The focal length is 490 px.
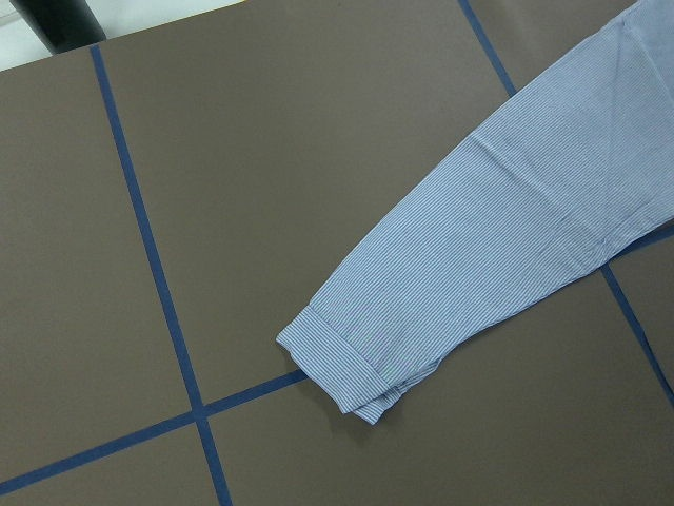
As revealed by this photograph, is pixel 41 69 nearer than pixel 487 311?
No

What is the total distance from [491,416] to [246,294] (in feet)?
0.81

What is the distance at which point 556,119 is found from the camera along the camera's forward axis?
512 mm

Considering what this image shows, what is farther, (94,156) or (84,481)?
(94,156)

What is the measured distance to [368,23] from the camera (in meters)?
0.54

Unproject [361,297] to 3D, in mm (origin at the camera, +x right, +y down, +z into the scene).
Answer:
(23, 39, 454)

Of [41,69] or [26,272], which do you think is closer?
[26,272]

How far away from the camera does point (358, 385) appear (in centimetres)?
43.0

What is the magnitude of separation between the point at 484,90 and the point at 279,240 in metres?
0.27

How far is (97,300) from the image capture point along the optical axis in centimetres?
45.0

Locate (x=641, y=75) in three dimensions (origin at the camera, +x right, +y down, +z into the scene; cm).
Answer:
(33.2, -19.7, 53.2)

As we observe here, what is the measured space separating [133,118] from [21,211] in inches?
5.49

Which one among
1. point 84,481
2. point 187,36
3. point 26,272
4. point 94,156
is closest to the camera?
point 84,481

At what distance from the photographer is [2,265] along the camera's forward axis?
45.6 cm

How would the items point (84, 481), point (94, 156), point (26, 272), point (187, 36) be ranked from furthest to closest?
point (187, 36)
point (94, 156)
point (26, 272)
point (84, 481)

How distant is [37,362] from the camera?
434 millimetres

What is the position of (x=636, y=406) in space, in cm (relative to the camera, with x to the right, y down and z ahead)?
(26.9, 13.6, 44.0)

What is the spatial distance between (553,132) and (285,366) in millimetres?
360

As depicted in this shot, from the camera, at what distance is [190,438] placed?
0.42 metres

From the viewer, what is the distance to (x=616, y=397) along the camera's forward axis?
0.44 m

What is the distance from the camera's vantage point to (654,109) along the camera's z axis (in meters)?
0.52

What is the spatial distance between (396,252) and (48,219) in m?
0.33

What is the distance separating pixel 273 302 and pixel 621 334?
326 mm
